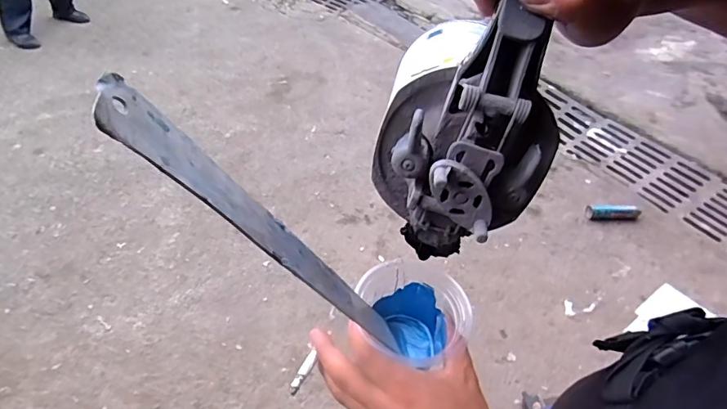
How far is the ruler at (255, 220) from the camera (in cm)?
26.9
